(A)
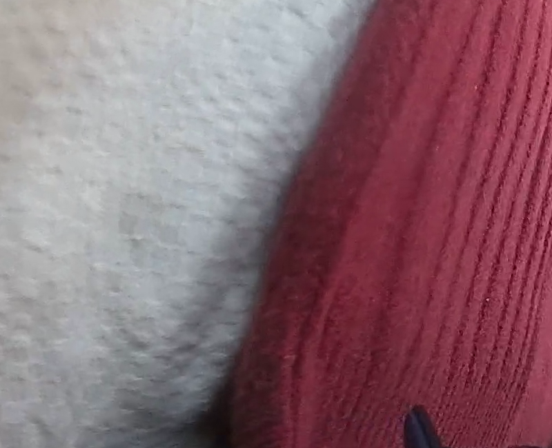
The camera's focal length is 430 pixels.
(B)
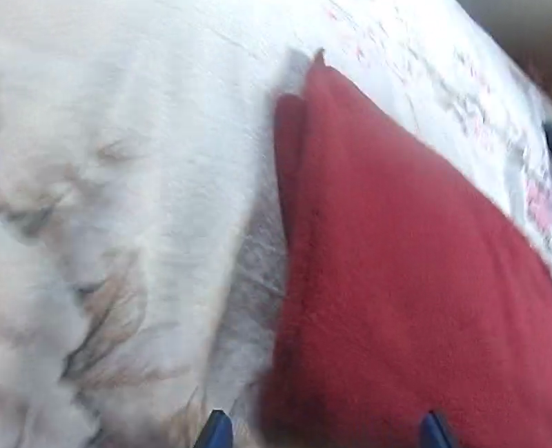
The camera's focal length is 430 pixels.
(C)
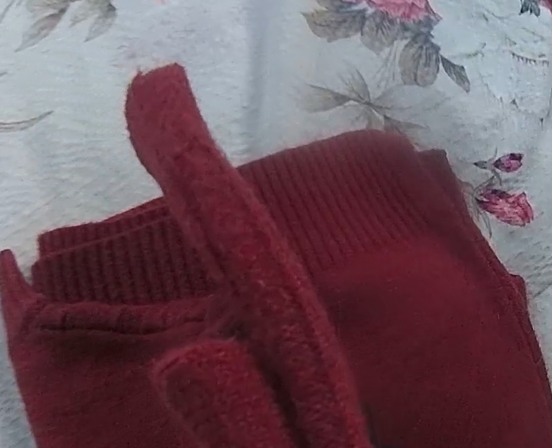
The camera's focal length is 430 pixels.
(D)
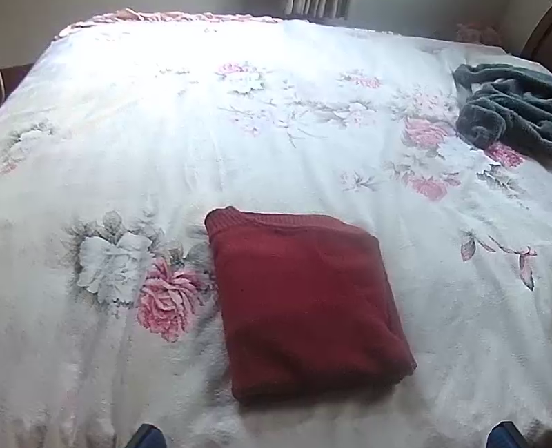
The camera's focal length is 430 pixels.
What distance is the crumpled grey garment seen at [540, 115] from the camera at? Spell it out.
one hundred five centimetres
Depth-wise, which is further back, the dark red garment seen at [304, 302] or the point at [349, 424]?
the dark red garment seen at [304, 302]
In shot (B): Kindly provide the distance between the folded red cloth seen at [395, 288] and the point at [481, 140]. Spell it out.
forty-nine centimetres
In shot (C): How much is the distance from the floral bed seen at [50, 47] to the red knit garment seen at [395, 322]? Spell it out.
thirty centimetres
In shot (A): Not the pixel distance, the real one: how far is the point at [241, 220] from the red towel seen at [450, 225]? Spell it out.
nine centimetres
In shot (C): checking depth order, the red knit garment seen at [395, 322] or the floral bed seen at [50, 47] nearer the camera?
the red knit garment
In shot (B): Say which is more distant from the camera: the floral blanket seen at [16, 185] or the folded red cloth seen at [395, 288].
the folded red cloth
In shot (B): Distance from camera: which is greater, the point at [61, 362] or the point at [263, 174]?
the point at [263, 174]
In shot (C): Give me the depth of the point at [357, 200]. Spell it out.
twenty-three centimetres
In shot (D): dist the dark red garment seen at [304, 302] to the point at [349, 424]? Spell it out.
seventeen centimetres
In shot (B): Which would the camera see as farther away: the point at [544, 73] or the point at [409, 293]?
the point at [544, 73]
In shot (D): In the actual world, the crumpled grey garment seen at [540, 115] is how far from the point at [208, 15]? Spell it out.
one hundred twenty-seven centimetres
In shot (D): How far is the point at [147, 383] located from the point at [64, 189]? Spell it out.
forty-four centimetres
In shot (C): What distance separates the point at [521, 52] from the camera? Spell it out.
twenty-seven centimetres
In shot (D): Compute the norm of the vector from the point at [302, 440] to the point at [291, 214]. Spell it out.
forty centimetres
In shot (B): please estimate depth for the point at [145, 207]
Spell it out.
seventeen centimetres
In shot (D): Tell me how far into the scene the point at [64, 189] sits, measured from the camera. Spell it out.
seventy-three centimetres
